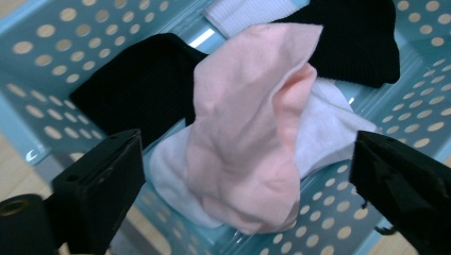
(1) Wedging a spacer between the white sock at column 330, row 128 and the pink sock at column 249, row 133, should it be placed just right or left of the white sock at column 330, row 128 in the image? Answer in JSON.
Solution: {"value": "left"}
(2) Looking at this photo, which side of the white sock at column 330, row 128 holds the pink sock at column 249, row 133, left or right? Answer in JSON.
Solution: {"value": "left"}
